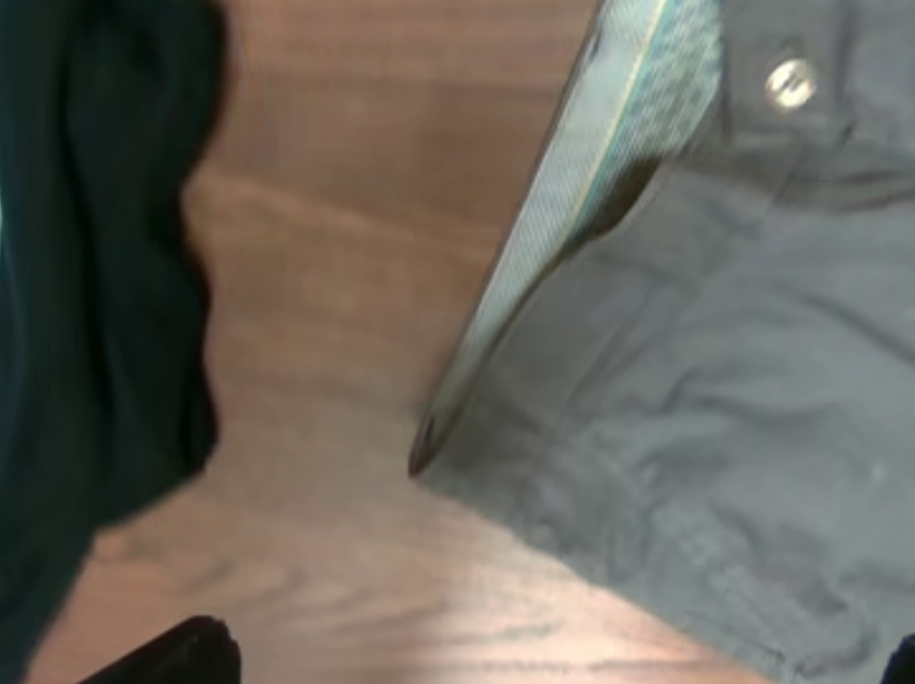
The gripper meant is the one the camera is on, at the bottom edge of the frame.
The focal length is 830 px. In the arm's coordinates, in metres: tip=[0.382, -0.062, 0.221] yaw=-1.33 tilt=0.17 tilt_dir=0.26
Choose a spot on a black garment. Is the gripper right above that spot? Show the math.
Black garment: at (102, 44)
Spot straight below the gripper: (566, 291)
Offset right in the picture ≈ -0.149 m
Offset up in the picture ≈ 0.084 m
Picture right, in the arm's axes = (cos(yaw), sin(yaw)) = (cos(-1.33), sin(-1.33)) = (0.238, -0.971)
Picture up, in the arm's axes = (-sin(yaw), cos(yaw)) = (0.971, 0.238)
Move = offset right × picture right + offset up × picture up = -0.149 × (0.238, -0.971) + 0.084 × (0.971, 0.238) = (0.046, 0.165) m
New position = tip + move = (0.382, -0.062) + (0.046, 0.165) = (0.428, 0.103) m
Distance to move = √(0.046² + 0.165²) = 0.171 m
Lined up (within 0.02 m)? 0.171 ≥ 0.02, so no
